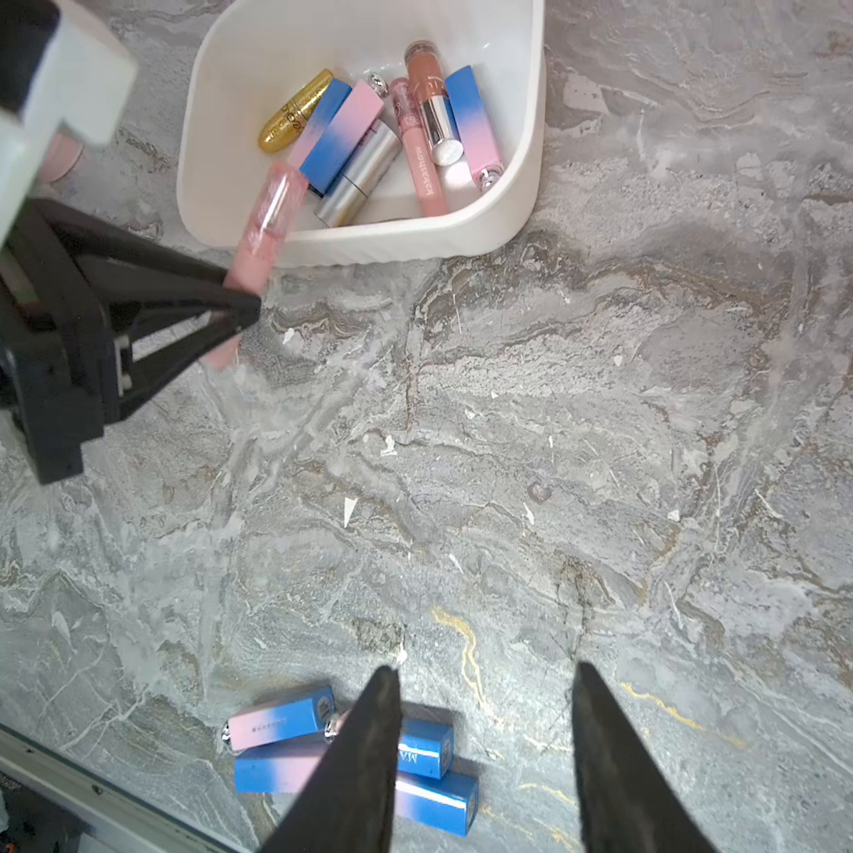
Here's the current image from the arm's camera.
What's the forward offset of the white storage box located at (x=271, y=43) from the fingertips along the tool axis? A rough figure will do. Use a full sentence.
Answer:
Along the tool axis, the white storage box located at (x=271, y=43) sits beyond the tool tip by 36 cm.
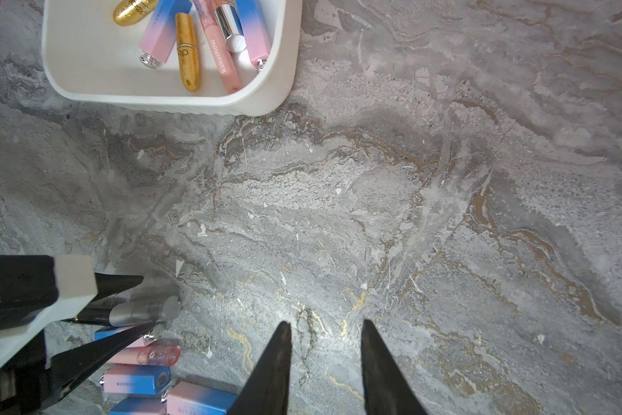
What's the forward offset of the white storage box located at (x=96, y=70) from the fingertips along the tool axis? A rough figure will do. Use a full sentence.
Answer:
Along the tool axis, the white storage box located at (x=96, y=70) sits beyond the tool tip by 22 cm.
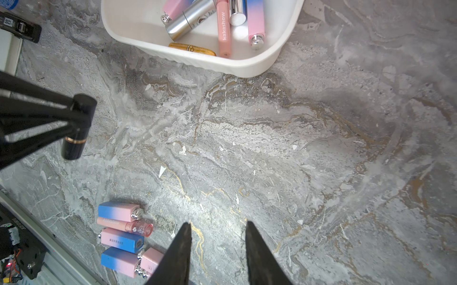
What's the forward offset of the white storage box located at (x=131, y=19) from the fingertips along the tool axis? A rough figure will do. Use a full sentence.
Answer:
Along the tool axis, the white storage box located at (x=131, y=19) sits beyond the tool tip by 22 cm.
